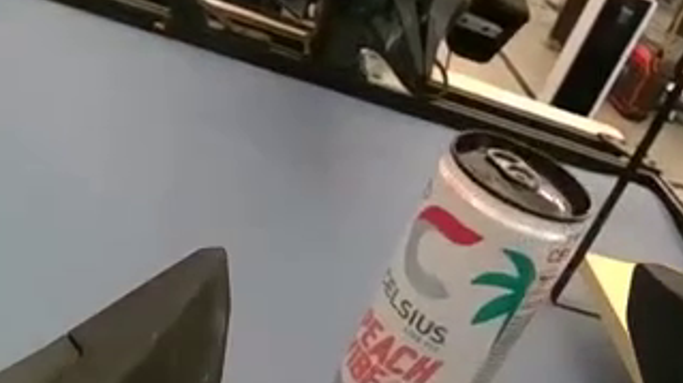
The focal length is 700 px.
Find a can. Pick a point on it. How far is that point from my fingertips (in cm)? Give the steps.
Where the fingertips would meet: pixel (445, 291), depth ≈ 10.9 cm
Can: pixel (437, 317), depth ≈ 24.3 cm
Ahead = object depth − fingertip depth = 24.3 − 10.9 = 13.4 cm
Right of the fingertips ≈ 1.0 cm
Down from the fingertips ≈ 3.2 cm
Distance = √(ahead² + right² + down²) = √(13.4² + 1.0² + 3.2²) = 13.8 cm
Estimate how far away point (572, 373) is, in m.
0.432
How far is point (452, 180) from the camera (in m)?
0.235
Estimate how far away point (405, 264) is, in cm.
25.0
